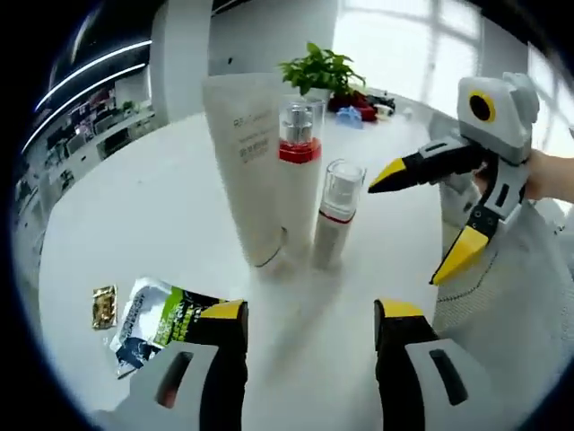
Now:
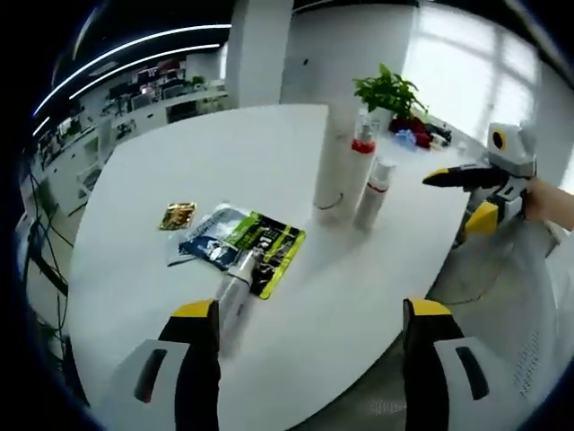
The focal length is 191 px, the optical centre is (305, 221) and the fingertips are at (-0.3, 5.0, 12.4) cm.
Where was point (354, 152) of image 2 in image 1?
[290, 164]
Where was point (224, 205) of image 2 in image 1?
[142, 281]
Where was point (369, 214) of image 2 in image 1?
[331, 252]
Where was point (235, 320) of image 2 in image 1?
out of view
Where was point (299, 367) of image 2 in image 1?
out of view
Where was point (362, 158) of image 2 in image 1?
[305, 168]
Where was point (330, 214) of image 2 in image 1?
[277, 259]
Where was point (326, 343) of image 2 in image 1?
out of view
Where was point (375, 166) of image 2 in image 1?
[329, 181]
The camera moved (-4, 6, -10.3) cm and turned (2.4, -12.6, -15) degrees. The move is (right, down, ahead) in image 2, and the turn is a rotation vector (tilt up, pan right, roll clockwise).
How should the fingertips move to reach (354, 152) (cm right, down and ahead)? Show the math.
Same point in image 1: (290, 164)
Lens distortion: too large to triangulate
Estimated depth ≈ 24.8 cm
Right of the camera ≈ 6.9 cm
Down from the camera ≈ -9.7 cm
Offset = (right, down, depth) − fingertips = (6.9, -9.7, 24.8) − (-0.3, 5.0, 12.4) = (7.2, -14.7, 12.4) cm
Between the fingers? no
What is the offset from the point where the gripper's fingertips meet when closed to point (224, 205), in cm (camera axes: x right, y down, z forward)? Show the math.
Same point in image 1: (142, 281)
Lens distortion: too large to triangulate
Estimated depth ≈ 30.7 cm
Right of the camera ≈ -14.0 cm
Down from the camera ≈ -2.8 cm
Offset = (right, down, depth) − fingertips = (-14.0, -2.8, 30.7) − (-0.3, 5.0, 12.4) = (-13.7, -7.8, 18.3) cm
Between the fingers? no
